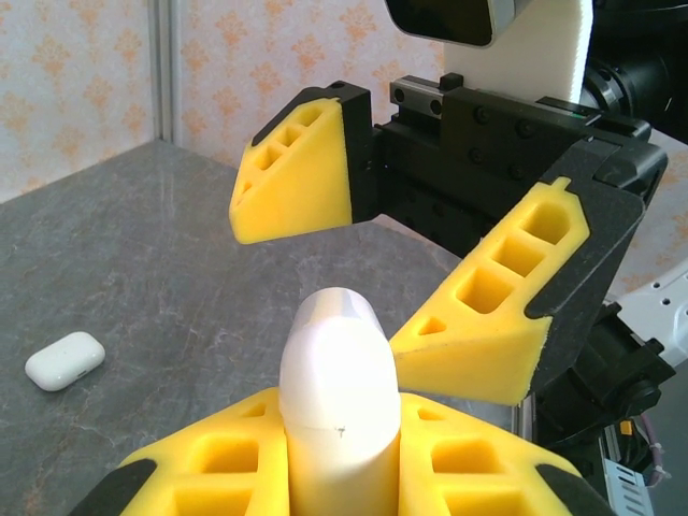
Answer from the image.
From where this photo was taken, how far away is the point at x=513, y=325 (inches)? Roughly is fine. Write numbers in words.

four inches

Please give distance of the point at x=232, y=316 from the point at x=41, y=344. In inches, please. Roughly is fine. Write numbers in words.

seven inches

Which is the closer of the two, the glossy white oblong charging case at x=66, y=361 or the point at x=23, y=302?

the glossy white oblong charging case at x=66, y=361

